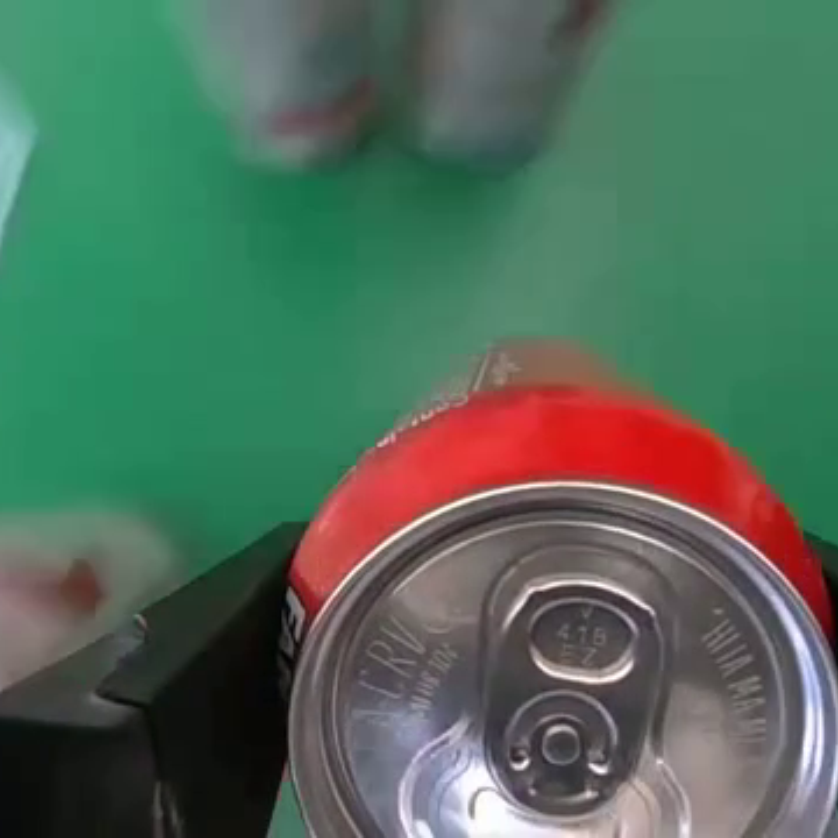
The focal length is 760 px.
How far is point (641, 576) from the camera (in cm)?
7.4
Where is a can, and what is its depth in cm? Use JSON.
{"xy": [557, 606], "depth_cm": 7.4}
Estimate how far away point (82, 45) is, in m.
0.26
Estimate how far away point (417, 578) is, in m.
0.07
